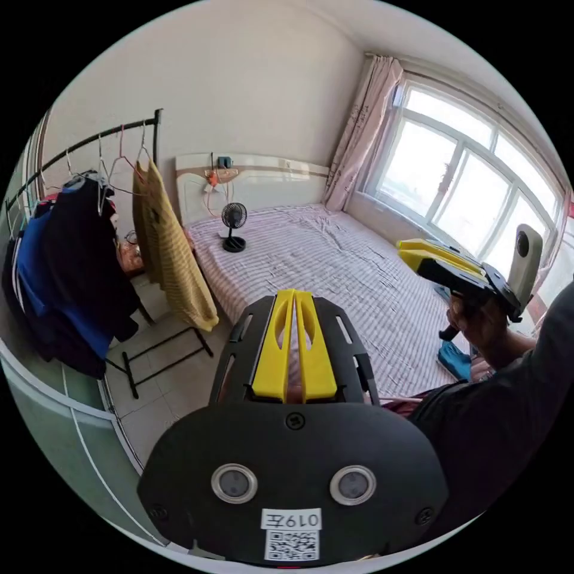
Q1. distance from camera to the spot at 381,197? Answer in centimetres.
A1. 224.6 cm

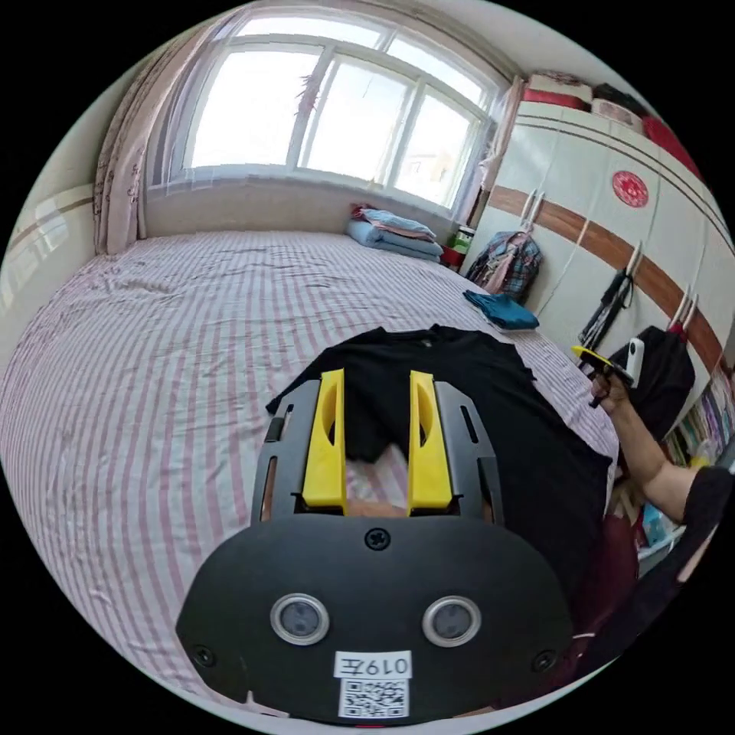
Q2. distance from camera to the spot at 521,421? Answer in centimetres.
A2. 46.2 cm

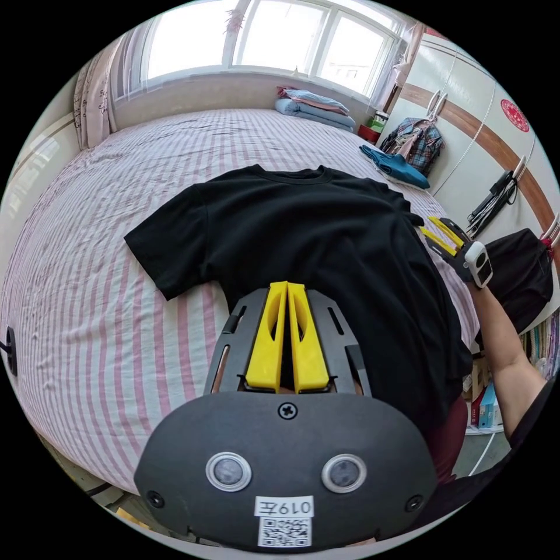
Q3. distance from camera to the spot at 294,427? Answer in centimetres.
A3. 4.1 cm

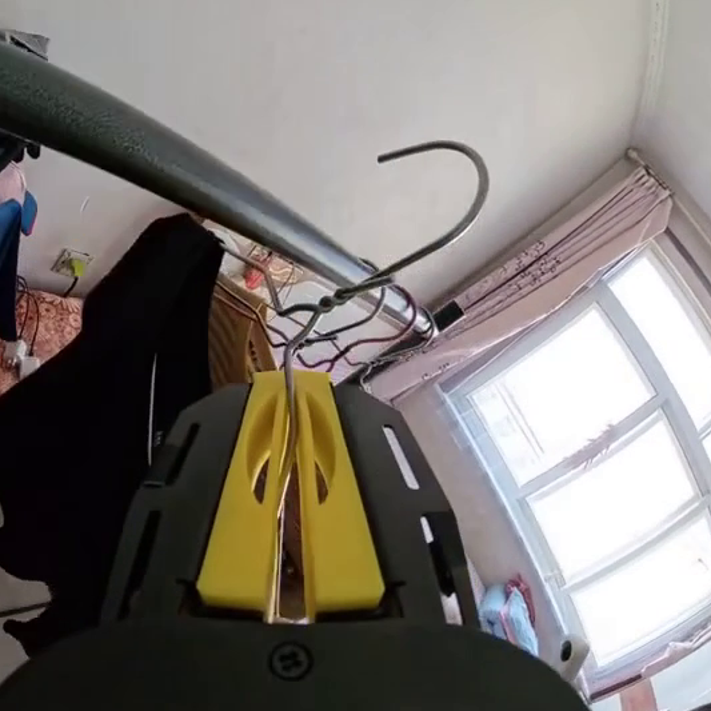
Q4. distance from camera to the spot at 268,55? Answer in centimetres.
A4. 100.6 cm

